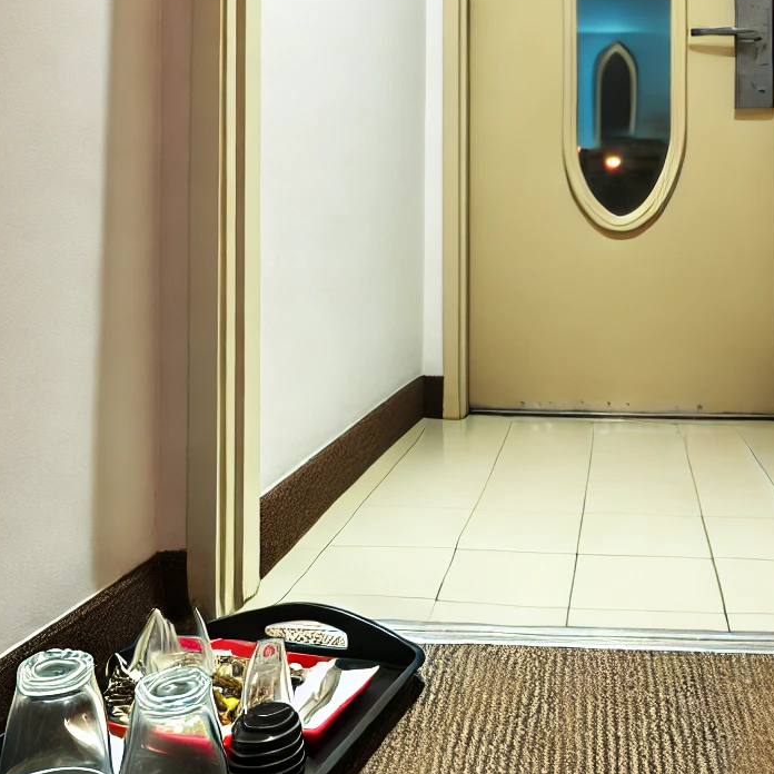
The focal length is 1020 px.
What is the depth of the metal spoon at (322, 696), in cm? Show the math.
Opposite edges: (340, 669), (302, 722)
Actual size across the line of sight ≈ 7.1 cm
Size in pixels = √((340 − 302)² + (722 − 669)²) = 65 px
Distance = focal length × actual size / size in pixels = 1020 × 7.1 / 65 = 111.4 cm
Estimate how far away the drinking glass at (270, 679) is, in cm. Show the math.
Opposite edges: (267, 637), (267, 701)
Actual size across the line of sight ≈ 6.7 cm
Size in pixels = 701 − 637 = 64 px
Distance = focal length × actual size / size in pixels = 1020 × 6.7 / 64 = 106.8 cm
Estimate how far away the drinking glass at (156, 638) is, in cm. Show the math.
Opposite edges: (155, 608), (155, 672)
Actual size across the line of sight ≈ 7.2 cm
Size in pixels = 672 − 608 = 64 px
Distance = focal length × actual size / size in pixels = 1020 × 7.2 / 64 = 114.8 cm
